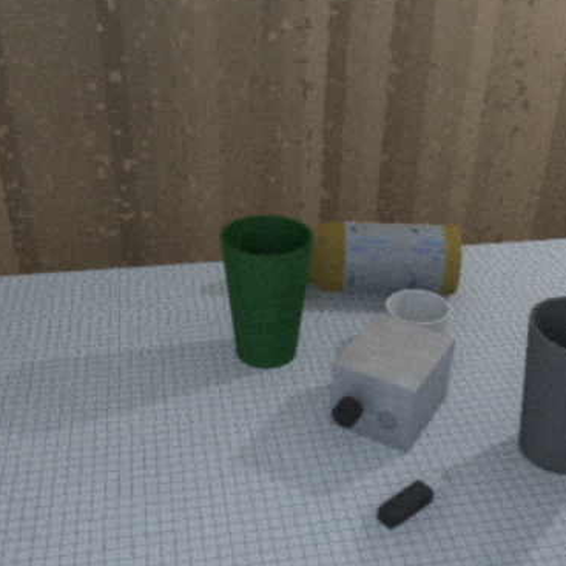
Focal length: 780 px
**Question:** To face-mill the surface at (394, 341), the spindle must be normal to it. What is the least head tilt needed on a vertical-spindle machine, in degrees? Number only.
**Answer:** 0

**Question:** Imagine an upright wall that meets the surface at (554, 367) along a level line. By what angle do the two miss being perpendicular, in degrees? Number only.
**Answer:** 84

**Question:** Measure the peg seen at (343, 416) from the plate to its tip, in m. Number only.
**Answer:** 0.013

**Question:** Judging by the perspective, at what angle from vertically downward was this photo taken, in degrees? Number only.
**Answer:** 60

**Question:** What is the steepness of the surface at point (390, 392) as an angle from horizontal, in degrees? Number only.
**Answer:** 89

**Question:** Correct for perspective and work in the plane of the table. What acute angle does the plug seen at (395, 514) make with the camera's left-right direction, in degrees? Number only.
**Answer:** 40

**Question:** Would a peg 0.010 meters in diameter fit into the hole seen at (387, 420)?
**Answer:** Yep.

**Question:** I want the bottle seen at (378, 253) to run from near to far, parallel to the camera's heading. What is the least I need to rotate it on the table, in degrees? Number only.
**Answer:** 89

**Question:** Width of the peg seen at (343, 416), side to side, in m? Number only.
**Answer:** 0.020

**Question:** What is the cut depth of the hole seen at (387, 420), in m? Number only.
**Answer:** 0.010

